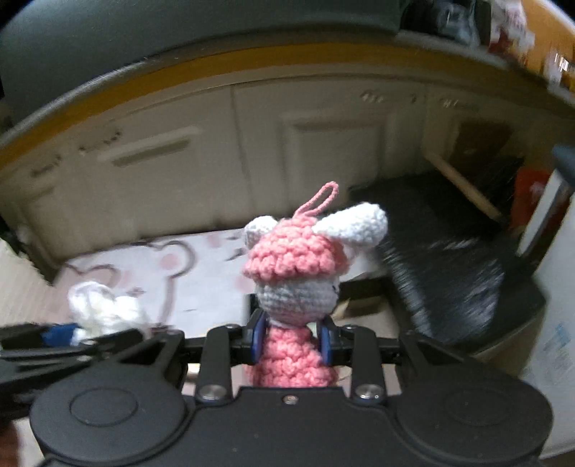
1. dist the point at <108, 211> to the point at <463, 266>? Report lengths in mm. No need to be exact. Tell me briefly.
About 679 mm apart.
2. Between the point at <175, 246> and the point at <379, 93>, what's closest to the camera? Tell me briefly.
Should be the point at <379, 93>.
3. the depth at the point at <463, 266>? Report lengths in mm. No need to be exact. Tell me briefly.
Roughly 332 mm.
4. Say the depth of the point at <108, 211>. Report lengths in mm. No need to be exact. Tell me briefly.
Estimated at 484 mm.
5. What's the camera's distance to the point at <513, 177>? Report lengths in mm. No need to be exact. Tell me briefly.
It's roughly 493 mm from the lens.
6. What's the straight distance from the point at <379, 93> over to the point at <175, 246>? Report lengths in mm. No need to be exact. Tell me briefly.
Estimated: 494 mm.
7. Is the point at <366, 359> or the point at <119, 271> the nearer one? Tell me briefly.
The point at <366, 359>, by the look of it.
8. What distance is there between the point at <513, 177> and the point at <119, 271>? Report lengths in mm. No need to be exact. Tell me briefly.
Close to 961 mm.
